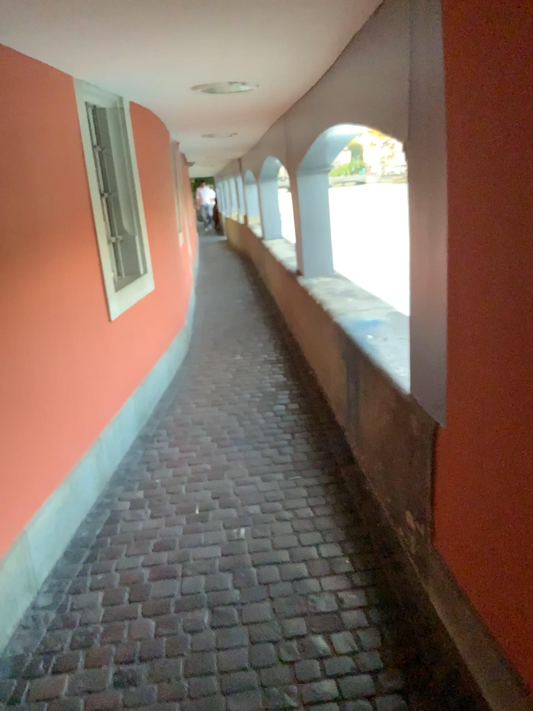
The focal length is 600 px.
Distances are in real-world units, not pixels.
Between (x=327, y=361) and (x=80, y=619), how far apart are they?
2.28 metres

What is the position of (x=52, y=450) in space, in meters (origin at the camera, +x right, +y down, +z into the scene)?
(-0.87, 0.42, 2.45)

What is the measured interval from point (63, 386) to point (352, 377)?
53.1 inches

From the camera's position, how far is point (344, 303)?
149 inches

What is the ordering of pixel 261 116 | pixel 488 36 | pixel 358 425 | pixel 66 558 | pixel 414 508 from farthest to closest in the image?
pixel 261 116
pixel 358 425
pixel 66 558
pixel 414 508
pixel 488 36

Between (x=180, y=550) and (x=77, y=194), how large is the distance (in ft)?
5.67

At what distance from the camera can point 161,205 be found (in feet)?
14.9

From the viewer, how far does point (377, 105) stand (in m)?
2.28

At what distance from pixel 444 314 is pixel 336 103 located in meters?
1.72

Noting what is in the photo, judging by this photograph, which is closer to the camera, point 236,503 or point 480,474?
point 480,474

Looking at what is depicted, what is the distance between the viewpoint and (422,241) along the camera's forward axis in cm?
185

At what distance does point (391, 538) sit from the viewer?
233cm

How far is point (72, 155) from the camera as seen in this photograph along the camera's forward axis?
9.38 ft

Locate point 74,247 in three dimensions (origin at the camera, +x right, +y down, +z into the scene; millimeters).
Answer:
(-903, -476, 2830)

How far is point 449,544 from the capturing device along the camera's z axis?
72.0 inches

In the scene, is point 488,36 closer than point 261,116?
Yes

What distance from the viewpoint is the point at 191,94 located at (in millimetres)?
3645

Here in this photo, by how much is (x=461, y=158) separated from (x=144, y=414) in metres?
2.77

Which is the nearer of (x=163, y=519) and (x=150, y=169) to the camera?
(x=163, y=519)

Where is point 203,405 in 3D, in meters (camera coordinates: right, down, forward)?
(-0.42, 0.39, 3.99)

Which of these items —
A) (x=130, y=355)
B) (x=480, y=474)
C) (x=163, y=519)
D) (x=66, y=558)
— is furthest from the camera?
(x=130, y=355)

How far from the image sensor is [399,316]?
3.32 m

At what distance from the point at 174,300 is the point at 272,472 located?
7.66ft
